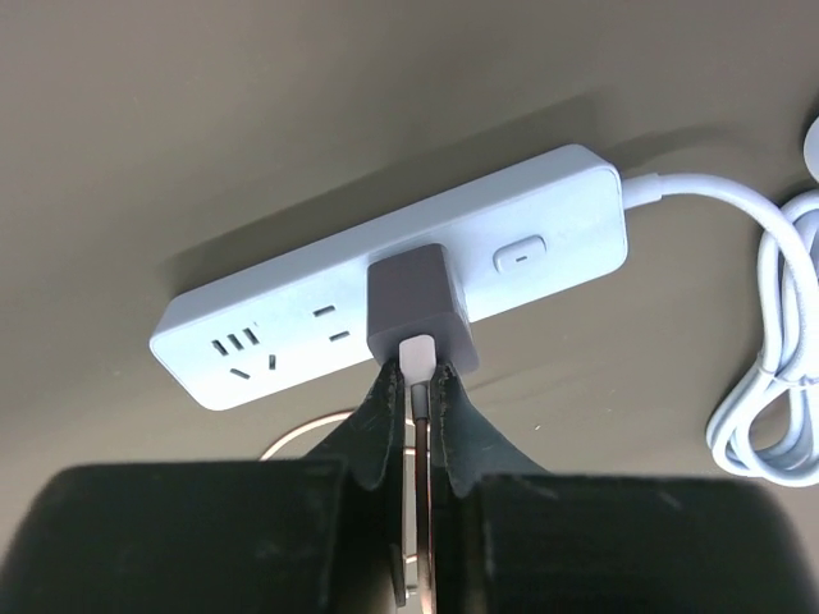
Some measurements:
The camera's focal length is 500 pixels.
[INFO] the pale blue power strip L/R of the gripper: right
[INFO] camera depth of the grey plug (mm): 147
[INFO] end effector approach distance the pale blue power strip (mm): 49
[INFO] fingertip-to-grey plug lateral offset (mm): 3 left
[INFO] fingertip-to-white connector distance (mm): 17
